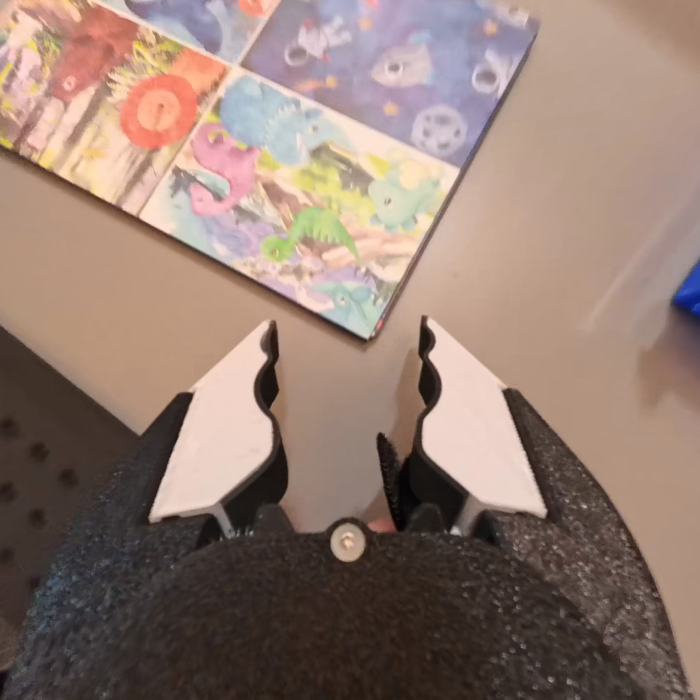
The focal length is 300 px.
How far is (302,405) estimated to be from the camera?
17.1 cm

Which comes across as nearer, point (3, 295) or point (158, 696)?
point (158, 696)

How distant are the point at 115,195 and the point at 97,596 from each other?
8.68 inches

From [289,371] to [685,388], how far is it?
0.718ft

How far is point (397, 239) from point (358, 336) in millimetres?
63

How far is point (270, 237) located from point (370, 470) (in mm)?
147

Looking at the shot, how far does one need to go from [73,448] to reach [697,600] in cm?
33.0

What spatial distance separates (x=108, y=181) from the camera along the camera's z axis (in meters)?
0.189

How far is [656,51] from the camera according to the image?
18.6cm

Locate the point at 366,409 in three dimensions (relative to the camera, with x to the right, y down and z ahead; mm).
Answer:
(9, 34, 170)

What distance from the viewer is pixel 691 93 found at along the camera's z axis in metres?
0.182

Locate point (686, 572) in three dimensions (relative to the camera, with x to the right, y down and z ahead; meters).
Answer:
(0.173, 0.114, 0.154)

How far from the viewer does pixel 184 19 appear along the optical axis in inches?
7.86

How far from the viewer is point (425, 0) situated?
0.195 metres

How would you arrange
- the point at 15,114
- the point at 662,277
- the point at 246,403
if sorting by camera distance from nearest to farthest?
the point at 246,403 < the point at 662,277 < the point at 15,114

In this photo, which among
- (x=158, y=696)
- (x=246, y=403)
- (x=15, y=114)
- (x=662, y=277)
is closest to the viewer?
(x=158, y=696)

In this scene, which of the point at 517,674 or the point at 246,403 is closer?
the point at 517,674

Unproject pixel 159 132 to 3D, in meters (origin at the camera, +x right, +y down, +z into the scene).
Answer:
(-0.120, -0.137, 0.192)

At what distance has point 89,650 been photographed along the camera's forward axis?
4.1cm

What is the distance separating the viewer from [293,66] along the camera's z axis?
0.635 feet

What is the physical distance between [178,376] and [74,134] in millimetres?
171

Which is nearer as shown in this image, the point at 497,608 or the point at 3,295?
the point at 497,608

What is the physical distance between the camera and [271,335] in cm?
12.0
